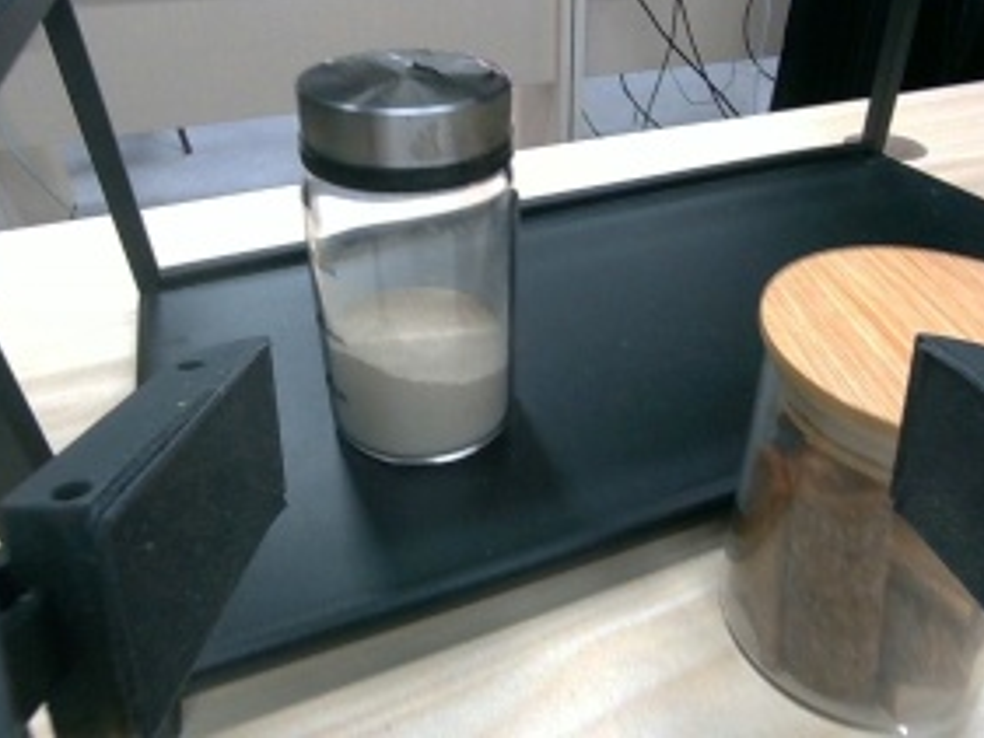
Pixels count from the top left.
(1) Scanning the image from left to right, is the wooden-lidded jar passed before the shaker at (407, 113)?
Solution: no
(2) Excluding the object nearer the left edge of the view, which one remains, the shaker or the wooden-lidded jar?
Solution: the wooden-lidded jar
(3) If the photo were rotated 90 degrees clockwise, which would be further right: the wooden-lidded jar or the shaker?
Solution: the shaker
